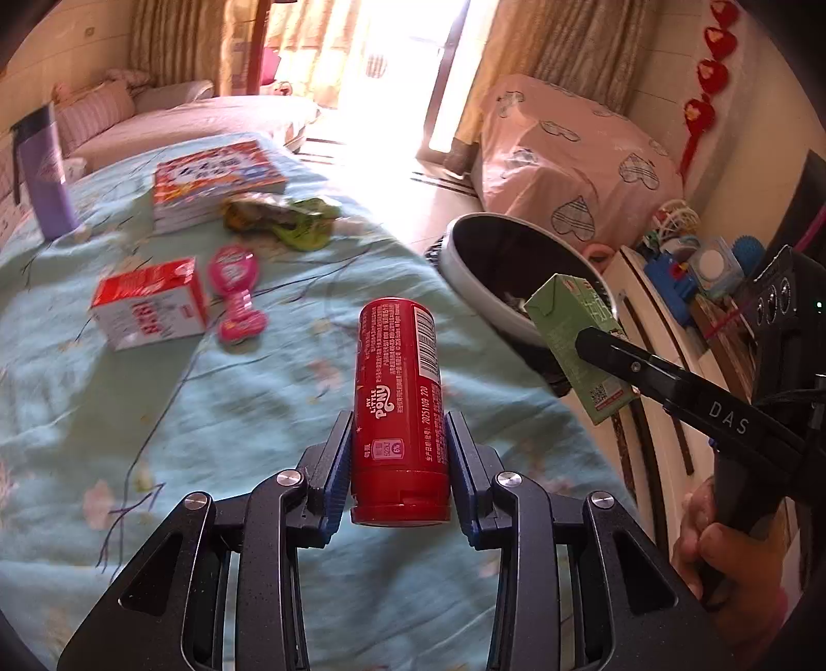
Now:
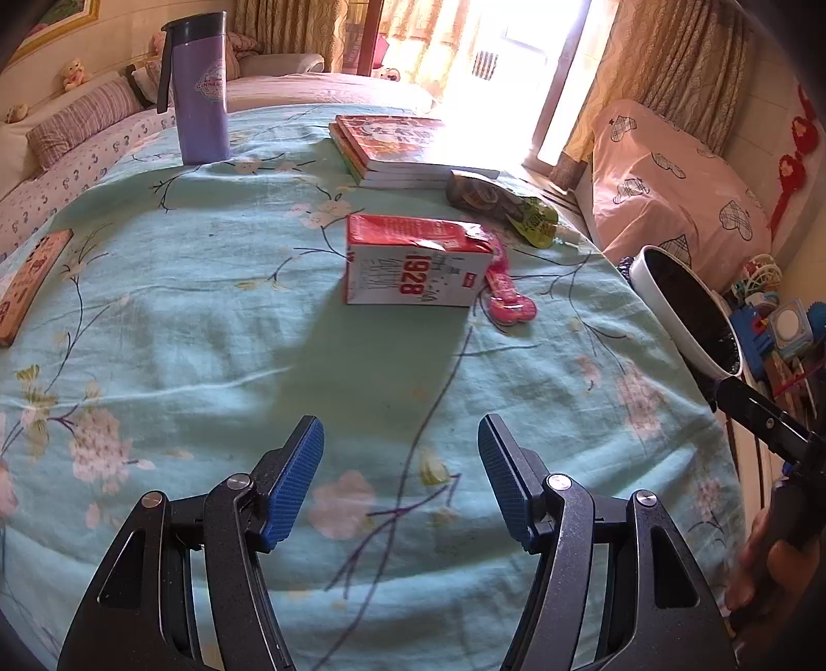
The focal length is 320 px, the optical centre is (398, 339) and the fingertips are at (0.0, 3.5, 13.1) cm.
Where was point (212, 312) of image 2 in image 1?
[44, 373]
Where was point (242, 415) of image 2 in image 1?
[53, 445]
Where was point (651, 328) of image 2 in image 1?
[443, 307]
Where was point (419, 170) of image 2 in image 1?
[200, 206]
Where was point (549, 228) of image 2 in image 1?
[325, 227]
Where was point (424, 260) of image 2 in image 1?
[145, 304]
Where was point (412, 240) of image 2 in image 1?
[132, 291]
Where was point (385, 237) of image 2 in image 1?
[115, 294]
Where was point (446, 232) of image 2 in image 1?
[161, 274]
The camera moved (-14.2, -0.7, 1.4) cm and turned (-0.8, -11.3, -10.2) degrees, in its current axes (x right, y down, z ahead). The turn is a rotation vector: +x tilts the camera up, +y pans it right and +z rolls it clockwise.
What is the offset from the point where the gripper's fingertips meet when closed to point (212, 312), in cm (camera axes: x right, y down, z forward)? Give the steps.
Same point in image 1: (44, 373)
Lens distortion: too large to triangulate
Estimated depth ≈ 17.1 cm
Right of the camera ≈ -11.3 cm
Down from the camera ≈ -1.6 cm
Offset = (right, down, depth) − fingertips = (-11.3, -1.6, 17.1) − (0.0, 3.5, 13.1) = (-11.3, -5.1, 4.0) cm
If I closed now, would that point be between the fingertips? no
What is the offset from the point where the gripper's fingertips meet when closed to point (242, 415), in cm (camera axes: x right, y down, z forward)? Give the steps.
Same point in image 1: (53, 445)
Lens distortion: too large to triangulate
Estimated depth ≈ 13.9 cm
Right of the camera ≈ -7.5 cm
Down from the camera ≈ 3.7 cm
Offset = (right, down, depth) − fingertips = (-7.5, 3.7, 13.9) − (0.0, 3.5, 13.1) = (-7.5, 0.2, 0.8) cm
If I closed now, would that point be between the fingertips? no
